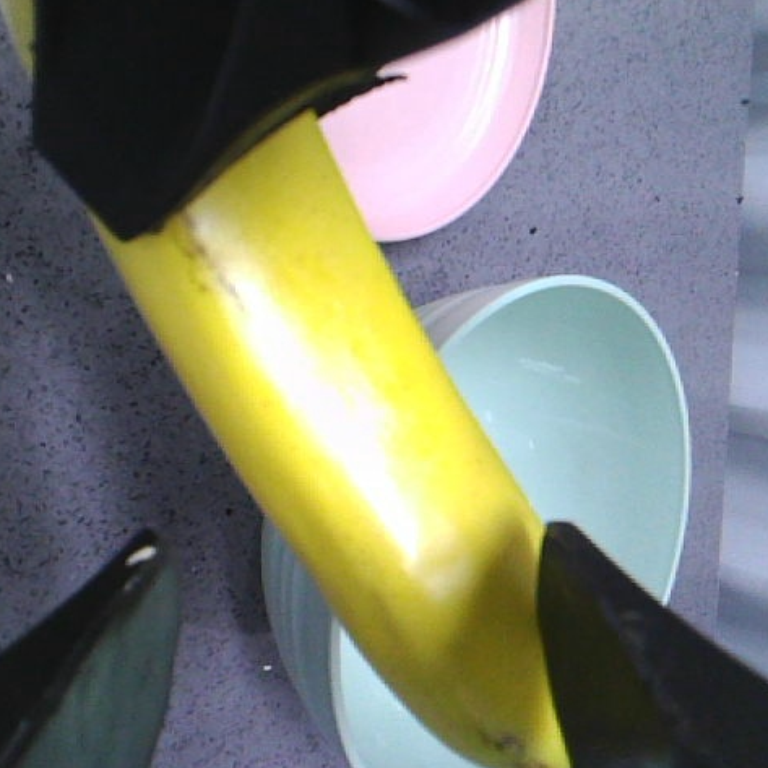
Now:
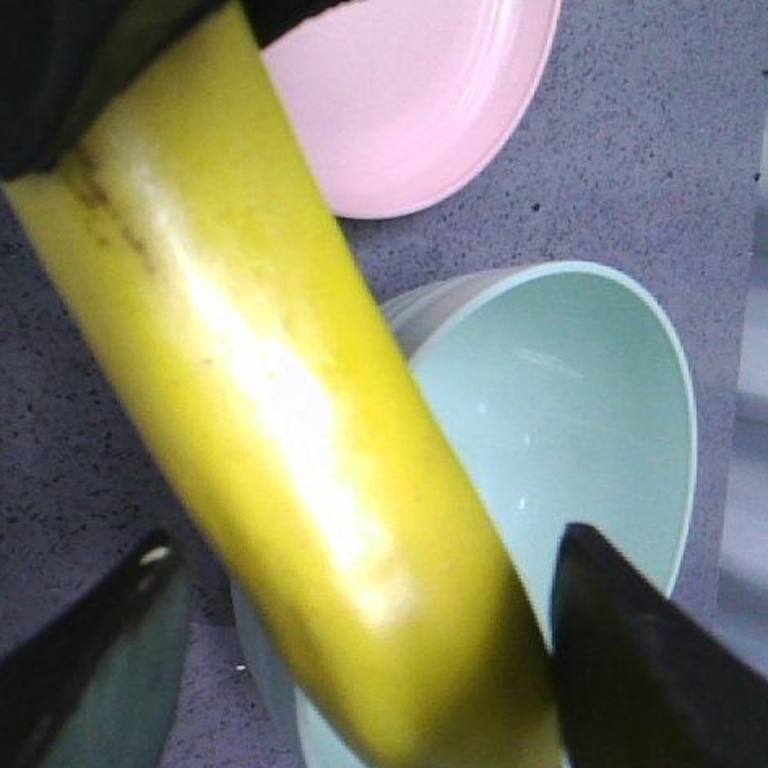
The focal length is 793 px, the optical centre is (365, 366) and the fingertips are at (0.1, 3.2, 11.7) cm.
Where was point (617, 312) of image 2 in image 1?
[612, 324]
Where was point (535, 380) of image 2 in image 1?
[536, 389]
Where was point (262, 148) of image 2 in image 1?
[325, 203]
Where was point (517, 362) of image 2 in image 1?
[519, 372]
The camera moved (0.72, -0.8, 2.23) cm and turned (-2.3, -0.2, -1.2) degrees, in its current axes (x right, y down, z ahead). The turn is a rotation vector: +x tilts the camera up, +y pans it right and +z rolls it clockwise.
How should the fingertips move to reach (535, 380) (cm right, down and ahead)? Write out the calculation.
Match in image 1: (536, 389)
Lens distortion: small, but there's too little parallax to triangulate reliably
Depth by eye ≈ 33.9 cm
Right of the camera = (x − centre x) × depth ÷ focal length = (535 − 365) × 33.9 ÷ 793 = 7.3 cm
Down from the camera = (y − centre y) × depth ÷ focal length = (380 − 366) × 33.9 ÷ 793 = 0.6 cm
From the fingertips = (right, down, depth) − fingertips = (7.3, 0.6, 33.9) − (0.1, 3.2, 11.7) = (7.2, -2.6, 22.2) cm
Between the fingers? no
